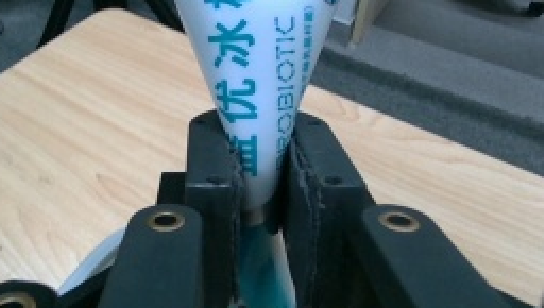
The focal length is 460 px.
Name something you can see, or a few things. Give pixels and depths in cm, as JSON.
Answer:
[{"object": "white tube", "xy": [258, 1], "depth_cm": 7.2}]

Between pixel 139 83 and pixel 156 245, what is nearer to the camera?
pixel 156 245

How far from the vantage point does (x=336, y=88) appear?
4.414 ft

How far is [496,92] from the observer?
1.36 metres

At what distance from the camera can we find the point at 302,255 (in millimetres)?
84

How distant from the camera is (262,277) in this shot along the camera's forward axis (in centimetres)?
9.9

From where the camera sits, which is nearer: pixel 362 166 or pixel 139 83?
pixel 362 166

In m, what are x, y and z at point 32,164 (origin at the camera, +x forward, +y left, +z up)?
(0.334, 0.182, -0.009)

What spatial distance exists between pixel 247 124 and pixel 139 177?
269 mm

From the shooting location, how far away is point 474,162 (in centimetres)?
37.6

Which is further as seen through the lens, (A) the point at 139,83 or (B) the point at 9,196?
(A) the point at 139,83

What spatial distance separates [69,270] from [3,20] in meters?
1.48

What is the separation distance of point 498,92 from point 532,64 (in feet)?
0.65

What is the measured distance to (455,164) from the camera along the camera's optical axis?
373mm

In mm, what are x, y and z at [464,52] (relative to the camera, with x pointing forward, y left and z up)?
(1481, -586, 317)

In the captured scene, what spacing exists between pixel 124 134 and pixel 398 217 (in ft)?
1.04

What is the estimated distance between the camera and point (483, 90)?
53.76 inches

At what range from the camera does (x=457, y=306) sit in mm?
58
